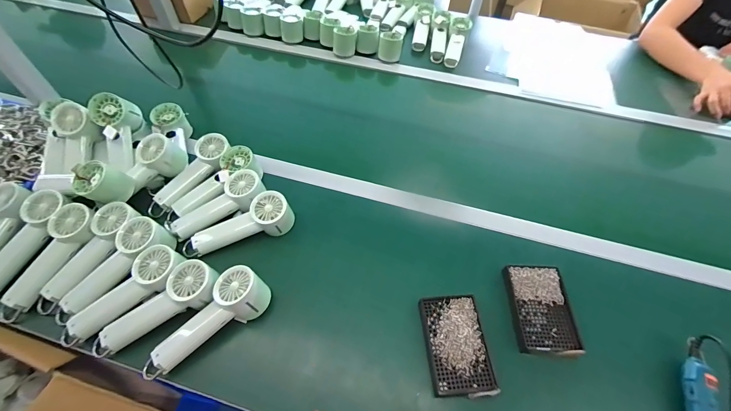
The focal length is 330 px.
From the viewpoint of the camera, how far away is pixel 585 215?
1.067 m

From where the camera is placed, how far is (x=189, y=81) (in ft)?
3.869

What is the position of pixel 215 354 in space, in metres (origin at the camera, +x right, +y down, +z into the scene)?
(-0.230, 0.228, 0.502)

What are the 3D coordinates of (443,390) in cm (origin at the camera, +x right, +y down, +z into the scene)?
(11.0, 25.9, 45.9)

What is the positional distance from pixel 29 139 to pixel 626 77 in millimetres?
1543

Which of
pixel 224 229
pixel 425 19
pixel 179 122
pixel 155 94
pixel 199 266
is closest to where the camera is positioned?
pixel 199 266

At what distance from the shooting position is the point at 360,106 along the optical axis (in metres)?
1.056

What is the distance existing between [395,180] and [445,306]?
675 mm

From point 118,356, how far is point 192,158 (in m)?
0.378

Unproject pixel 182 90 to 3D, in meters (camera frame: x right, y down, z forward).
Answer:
(-0.664, -0.416, 1.188)

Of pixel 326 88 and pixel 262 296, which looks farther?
pixel 326 88

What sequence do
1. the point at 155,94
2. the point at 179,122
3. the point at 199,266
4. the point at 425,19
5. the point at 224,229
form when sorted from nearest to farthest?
the point at 199,266
the point at 224,229
the point at 179,122
the point at 425,19
the point at 155,94

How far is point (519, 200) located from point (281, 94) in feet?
2.885

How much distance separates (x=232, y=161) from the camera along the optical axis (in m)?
0.649

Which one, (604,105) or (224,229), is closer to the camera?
(224,229)

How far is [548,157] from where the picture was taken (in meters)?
1.076

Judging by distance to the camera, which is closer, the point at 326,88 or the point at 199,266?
the point at 199,266

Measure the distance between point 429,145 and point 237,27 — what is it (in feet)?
2.482

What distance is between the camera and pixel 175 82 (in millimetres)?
1089

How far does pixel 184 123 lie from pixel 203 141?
4.15 inches

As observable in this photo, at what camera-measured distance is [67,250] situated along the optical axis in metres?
0.536

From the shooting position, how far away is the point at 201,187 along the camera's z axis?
64.0 centimetres

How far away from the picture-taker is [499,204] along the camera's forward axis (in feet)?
3.826
